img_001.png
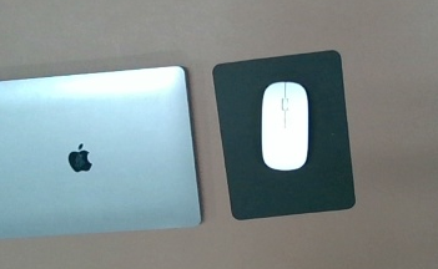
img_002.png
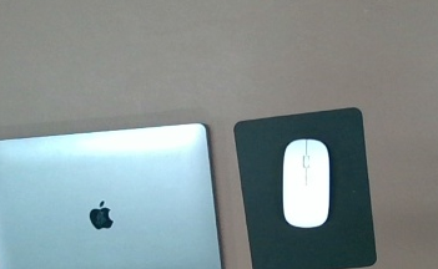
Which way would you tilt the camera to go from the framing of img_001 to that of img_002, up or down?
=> Up
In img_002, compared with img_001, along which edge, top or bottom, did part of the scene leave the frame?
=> Bottom
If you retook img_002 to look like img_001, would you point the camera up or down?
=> Down
